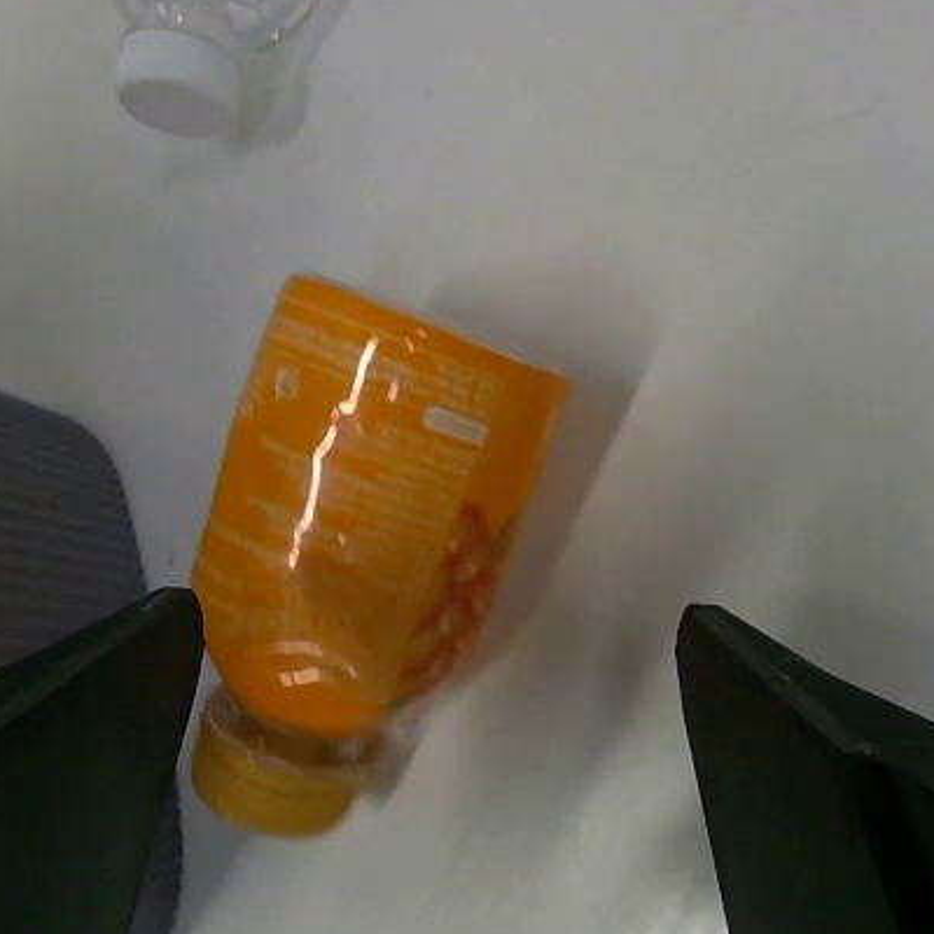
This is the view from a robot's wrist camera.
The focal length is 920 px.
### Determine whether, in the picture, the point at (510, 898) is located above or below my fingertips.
below

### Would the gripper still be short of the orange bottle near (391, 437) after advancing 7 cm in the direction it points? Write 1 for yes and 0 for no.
0

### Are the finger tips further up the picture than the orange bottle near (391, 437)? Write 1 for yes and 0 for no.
0

